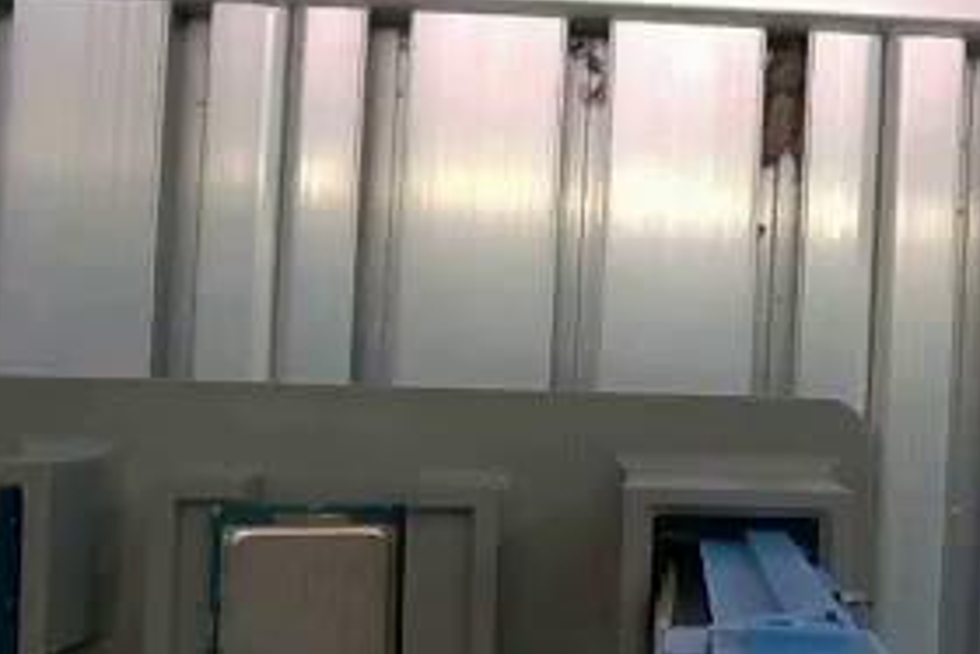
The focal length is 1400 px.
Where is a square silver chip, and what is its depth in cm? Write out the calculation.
Pixel: (306, 582)
Edges: (218, 605), (393, 605)
Span in pixels = 393 - 218 = 175 px
Real span ~ 3.2 cm
Depth = focal length * real span / span in pixels = 1400 * 3.2 / 175 = 25.6 cm
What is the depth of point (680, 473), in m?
0.248
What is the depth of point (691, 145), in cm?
27.9
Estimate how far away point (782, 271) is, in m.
0.283
